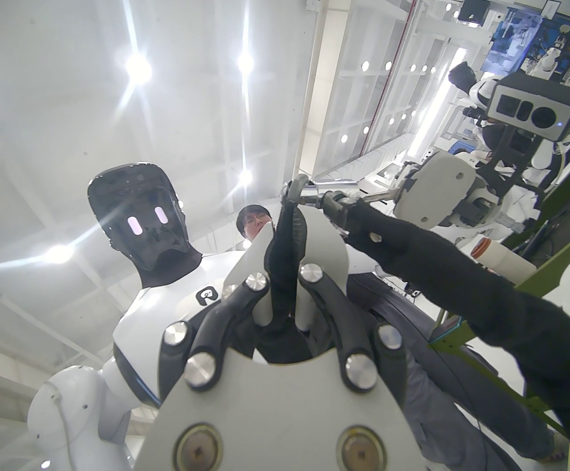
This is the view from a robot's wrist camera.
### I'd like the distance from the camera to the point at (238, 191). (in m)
5.2 metres.

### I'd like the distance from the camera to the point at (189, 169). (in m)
4.2 metres.

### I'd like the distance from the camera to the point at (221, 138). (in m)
4.2 metres.

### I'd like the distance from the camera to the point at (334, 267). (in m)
0.1 metres.

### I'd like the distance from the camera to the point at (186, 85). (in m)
3.3 metres.

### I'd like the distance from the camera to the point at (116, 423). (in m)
0.3 metres.

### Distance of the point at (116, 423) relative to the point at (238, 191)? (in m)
Around 5.1 metres.

